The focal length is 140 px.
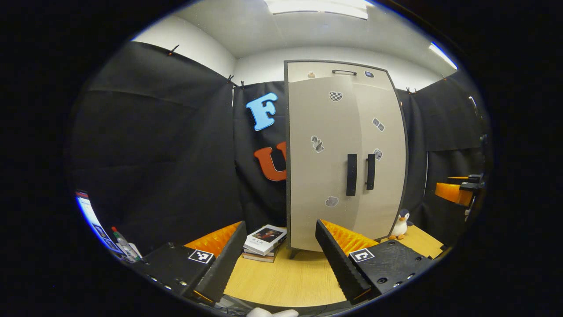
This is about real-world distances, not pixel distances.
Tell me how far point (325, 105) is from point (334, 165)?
20.0 centimetres

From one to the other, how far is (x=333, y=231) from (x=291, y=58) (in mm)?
1896

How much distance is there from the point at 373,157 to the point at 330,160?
127 mm

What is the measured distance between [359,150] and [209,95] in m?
0.931

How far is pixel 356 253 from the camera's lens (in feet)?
0.214

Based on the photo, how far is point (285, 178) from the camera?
1.089 metres

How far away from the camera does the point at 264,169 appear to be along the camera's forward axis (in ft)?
3.641

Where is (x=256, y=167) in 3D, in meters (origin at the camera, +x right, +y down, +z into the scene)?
(-0.220, 0.056, 1.113)

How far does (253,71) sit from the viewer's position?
1.348m

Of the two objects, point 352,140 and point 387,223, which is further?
point 387,223

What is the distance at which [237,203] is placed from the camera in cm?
105.5

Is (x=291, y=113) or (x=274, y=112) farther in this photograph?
(x=274, y=112)

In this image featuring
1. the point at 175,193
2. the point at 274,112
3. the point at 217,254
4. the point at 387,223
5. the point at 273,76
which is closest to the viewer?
the point at 217,254

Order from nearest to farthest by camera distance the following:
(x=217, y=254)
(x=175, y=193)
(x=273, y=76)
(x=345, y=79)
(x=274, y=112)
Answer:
(x=217, y=254) < (x=345, y=79) < (x=175, y=193) < (x=274, y=112) < (x=273, y=76)

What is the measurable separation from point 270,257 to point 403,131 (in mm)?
920

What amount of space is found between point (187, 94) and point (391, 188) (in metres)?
1.122

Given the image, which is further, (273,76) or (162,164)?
(273,76)

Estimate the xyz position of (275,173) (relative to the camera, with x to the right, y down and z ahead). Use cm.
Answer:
(-6.9, 10.9, 110.0)

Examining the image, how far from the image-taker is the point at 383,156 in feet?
1.300

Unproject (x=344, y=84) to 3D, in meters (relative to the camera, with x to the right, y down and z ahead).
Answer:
(0.171, -0.248, 0.322)

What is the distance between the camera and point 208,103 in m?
0.759

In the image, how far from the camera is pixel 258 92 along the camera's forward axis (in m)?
1.038

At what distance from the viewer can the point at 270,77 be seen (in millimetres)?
1317
